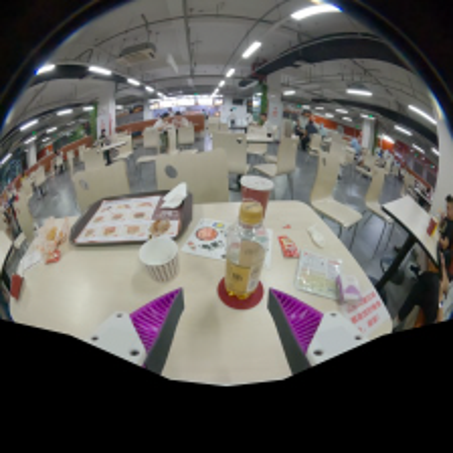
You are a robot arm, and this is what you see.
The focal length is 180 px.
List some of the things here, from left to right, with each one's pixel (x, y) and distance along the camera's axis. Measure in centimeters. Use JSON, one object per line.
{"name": "beige chair", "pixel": [92, 158], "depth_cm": 168.9}
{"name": "beige chair", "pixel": [96, 185], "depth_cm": 69.7}
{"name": "beige chair", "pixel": [150, 136], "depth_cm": 323.7}
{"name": "striped paper cup", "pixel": [160, 253], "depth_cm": 34.7}
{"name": "crumpled white napkin", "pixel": [174, 197], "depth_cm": 58.0}
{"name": "brown serving tray", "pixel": [185, 213], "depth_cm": 49.8}
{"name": "beige chair", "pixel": [187, 134], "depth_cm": 347.9}
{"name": "beige chair", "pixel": [205, 174], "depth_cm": 83.3}
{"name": "red round coaster", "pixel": [233, 302], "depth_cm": 30.3}
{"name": "beige chair", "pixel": [235, 144], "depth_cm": 163.2}
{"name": "plastic bottle", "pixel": [247, 239], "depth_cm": 21.8}
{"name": "red paper cup", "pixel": [253, 189], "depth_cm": 43.4}
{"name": "beige chair", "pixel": [288, 148], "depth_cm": 172.9}
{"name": "red sauce packet", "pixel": [290, 249], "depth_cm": 42.3}
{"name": "crumpled white napkin", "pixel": [314, 233], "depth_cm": 47.9}
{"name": "clear plastic packet", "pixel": [316, 274], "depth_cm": 35.7}
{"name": "beige chair", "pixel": [328, 164], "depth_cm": 125.4}

